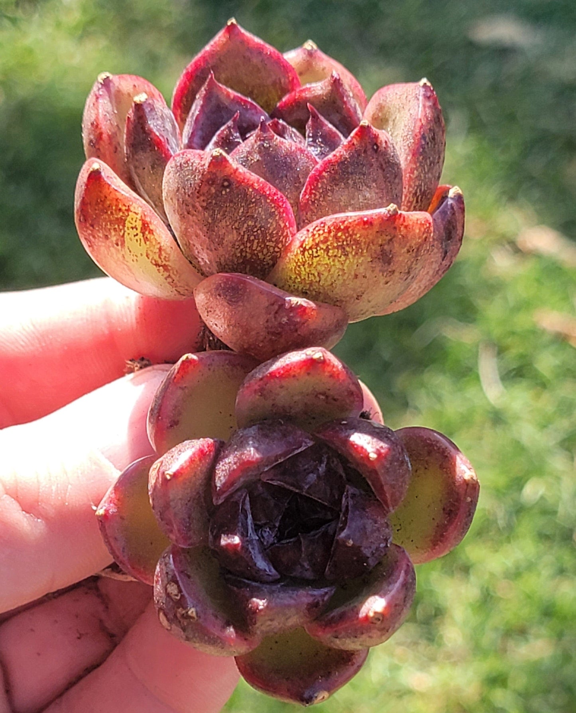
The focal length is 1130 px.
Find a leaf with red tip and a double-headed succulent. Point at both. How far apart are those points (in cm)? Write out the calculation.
Leaf with red tip: pixel (356, 259), depth ≈ 12.8 cm
Double-headed succulent: pixel (275, 290), depth ≈ 12.8 cm
Difference across the image ≈ 1.0 cm
Depth difference = 12.8 - 12.8 = 0.0 cm
Distance = √(difference across the image² + depth difference²) = √(1.0² + 0.0²) = 1.0 cm
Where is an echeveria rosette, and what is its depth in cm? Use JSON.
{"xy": [269, 192], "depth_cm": 12.8}
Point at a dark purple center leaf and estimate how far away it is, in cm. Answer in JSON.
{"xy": [239, 540], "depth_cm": 12.4}
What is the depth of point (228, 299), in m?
0.128
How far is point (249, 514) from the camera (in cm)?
12.7
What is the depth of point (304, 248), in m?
0.129
